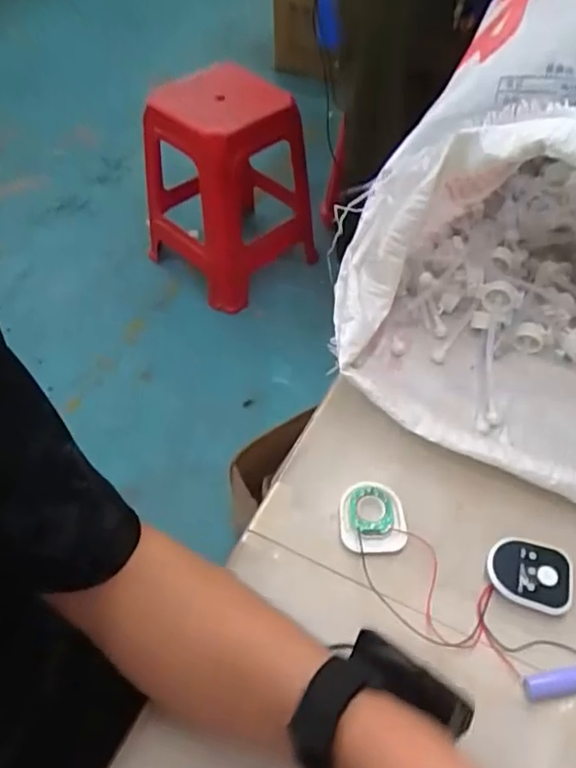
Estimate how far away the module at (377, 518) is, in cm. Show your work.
Opposite edges: (372, 481), (372, 554)
Actual span ~ 5.5 cm
Span in pixels = 554 - 481 = 73 px
Focal length ~ 590 px
Depth = focal length * actual span / span in pixels = 590 * 5.5 / 73 = 44.5 cm
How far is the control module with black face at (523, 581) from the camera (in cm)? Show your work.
Opposite edges: (487, 576), (573, 576)
Actual span ~ 6.0 cm
Span in pixels = 573 - 487 = 86 px
Depth = focal length * actual span / span in pixels = 590 * 6.0 / 86 = 41.2 cm
